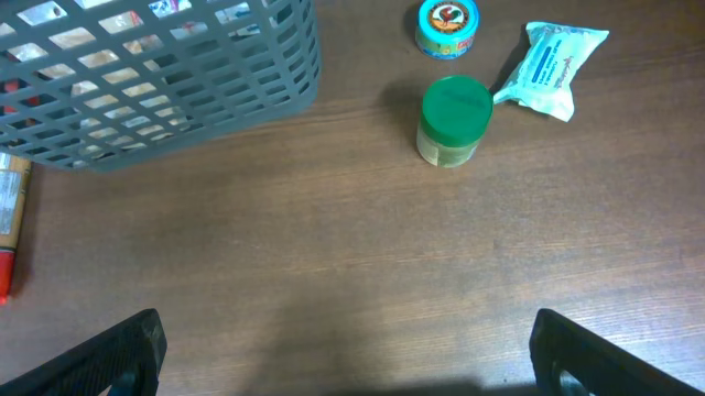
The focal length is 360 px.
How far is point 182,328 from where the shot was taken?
0.391 meters

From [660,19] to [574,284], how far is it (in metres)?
0.348

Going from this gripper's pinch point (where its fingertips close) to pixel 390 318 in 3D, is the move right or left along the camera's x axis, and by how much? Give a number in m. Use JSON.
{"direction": "right", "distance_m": 0.043}

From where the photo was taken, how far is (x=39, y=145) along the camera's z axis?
1.172 ft

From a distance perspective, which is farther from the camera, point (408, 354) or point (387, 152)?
point (387, 152)

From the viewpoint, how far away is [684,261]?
351 mm

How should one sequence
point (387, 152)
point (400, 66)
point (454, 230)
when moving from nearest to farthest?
point (454, 230) → point (387, 152) → point (400, 66)

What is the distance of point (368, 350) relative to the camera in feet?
1.190

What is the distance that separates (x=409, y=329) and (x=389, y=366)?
41mm

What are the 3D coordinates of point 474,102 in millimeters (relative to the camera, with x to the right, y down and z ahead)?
(118, -88, 336)

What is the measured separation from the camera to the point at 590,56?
427mm

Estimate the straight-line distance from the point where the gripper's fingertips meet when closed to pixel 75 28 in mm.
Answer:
277

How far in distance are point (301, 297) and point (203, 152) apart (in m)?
0.222

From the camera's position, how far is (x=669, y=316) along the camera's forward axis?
1.113 feet

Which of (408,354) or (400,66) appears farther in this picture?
(400,66)

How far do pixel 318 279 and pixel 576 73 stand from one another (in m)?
0.388

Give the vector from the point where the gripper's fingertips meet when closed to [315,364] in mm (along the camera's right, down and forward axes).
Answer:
(-34, 137, 270)

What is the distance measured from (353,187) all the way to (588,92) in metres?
0.297

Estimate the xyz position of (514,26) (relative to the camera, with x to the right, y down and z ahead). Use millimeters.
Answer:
(211, -217, 452)

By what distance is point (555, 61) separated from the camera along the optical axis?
394 millimetres

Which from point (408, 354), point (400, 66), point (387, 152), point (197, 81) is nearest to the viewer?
point (197, 81)

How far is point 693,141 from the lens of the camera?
384 millimetres

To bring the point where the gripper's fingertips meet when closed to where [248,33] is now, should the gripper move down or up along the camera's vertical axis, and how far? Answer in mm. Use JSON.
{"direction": "up", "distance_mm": 177}

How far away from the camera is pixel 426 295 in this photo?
1.217 ft

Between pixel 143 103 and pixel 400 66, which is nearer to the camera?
pixel 143 103

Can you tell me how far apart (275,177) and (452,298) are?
0.240 m

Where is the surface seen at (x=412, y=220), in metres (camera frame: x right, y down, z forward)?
(0.070, 0.026, 0.395)
